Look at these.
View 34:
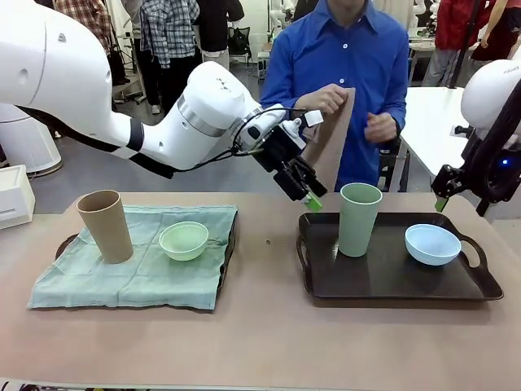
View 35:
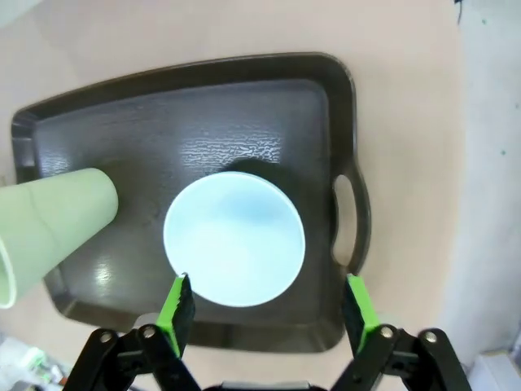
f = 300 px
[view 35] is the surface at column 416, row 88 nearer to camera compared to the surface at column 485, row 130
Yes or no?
Yes

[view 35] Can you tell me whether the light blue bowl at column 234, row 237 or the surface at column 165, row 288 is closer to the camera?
The light blue bowl at column 234, row 237

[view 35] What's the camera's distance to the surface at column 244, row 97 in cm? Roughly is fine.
25 cm

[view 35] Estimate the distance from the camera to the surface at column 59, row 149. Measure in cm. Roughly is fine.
28 cm

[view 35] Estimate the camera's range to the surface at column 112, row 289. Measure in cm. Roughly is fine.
33 cm

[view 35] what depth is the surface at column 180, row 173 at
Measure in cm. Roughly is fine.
27 cm

